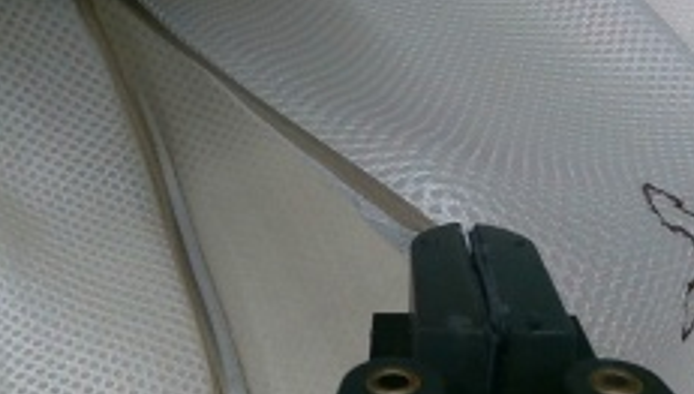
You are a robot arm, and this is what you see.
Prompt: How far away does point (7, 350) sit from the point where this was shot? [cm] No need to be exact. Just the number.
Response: 21

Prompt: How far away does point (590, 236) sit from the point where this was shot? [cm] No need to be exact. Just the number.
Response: 20

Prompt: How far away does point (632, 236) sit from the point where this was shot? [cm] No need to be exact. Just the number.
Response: 21

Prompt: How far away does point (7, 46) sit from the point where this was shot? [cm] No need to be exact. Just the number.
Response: 24

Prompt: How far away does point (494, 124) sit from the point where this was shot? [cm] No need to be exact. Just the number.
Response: 24

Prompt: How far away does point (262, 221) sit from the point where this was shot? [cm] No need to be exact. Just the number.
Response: 24

